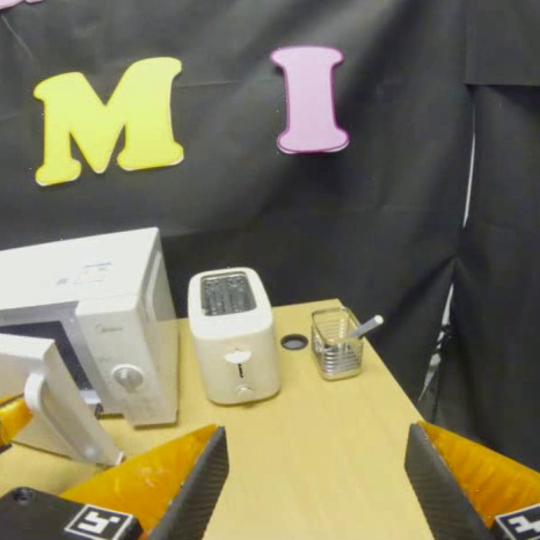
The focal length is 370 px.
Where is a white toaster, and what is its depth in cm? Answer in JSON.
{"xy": [231, 315], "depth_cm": 52.6}
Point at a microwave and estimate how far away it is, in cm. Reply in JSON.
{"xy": [45, 323], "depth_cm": 39.2}
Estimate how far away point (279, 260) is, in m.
0.923
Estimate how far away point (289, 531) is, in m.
0.347
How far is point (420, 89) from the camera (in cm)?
79.0
